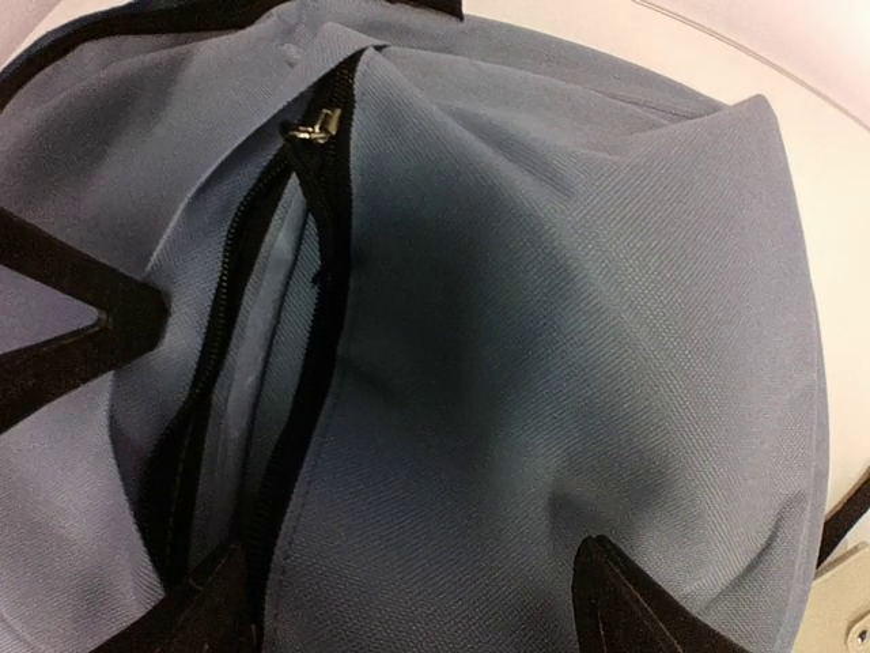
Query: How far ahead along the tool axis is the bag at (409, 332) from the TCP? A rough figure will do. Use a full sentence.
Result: Projected onto the approach axis, the distance from the fingertips to the bag at (409, 332) comes to 44 mm.
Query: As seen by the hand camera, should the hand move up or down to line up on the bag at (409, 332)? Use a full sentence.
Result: From the wrist cam's viewpoint, getting the tool on the bag at (409, 332) means going up.
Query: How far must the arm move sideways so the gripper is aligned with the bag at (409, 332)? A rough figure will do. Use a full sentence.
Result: Compared with the fingertips, the bag at (409, 332) sits off to the side by 6 mm to the left.
